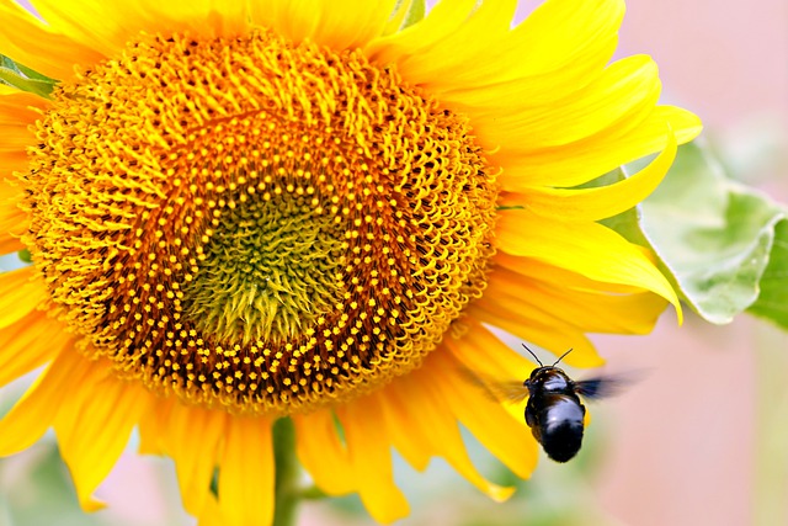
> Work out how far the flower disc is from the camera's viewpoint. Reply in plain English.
From where the picture was taken, the flower disc is about 39.4 cm away.
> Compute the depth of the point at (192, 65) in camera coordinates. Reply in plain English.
By my estimate, the point at (192, 65) is 38.9 cm from the camera.
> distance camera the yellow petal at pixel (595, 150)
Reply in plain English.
Measured from the camera, the yellow petal at pixel (595, 150) is 39.4 cm away.
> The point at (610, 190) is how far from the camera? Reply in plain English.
The z-distance from the camera to the point at (610, 190) is 39.0 cm.
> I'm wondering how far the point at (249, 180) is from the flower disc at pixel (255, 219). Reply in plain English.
The actual distance between the flower disc at pixel (255, 219) and the point at (249, 180) is close to 1.1 cm.
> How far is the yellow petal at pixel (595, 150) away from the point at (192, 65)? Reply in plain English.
The straight-line distance between the yellow petal at pixel (595, 150) and the point at (192, 65) is 9.7 cm.
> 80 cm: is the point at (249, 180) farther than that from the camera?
no
